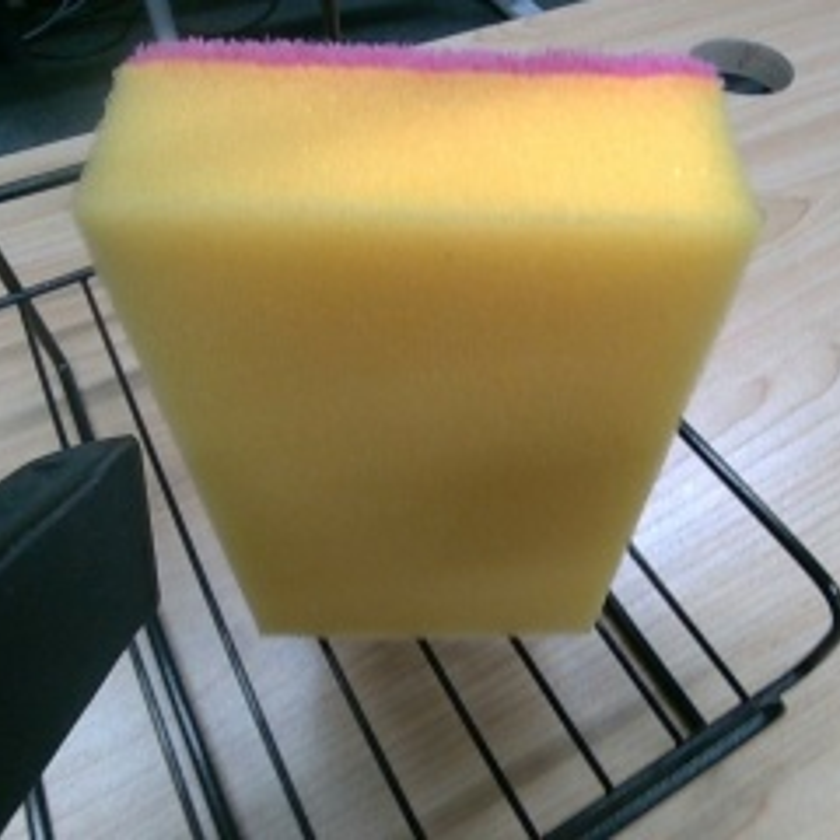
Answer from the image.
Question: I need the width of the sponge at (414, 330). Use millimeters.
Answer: Just about 67 millimeters.

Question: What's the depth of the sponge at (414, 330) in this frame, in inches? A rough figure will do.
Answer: The camera is 3 inches from the sponge at (414, 330).

